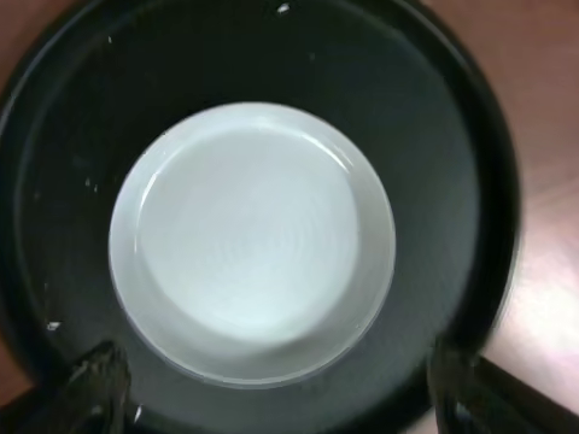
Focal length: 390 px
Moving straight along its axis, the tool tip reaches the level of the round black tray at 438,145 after 8.1 inches.
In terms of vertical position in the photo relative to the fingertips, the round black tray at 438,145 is further up.
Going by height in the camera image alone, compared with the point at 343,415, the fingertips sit higher.
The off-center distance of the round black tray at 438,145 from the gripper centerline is 4.4 inches to the right.
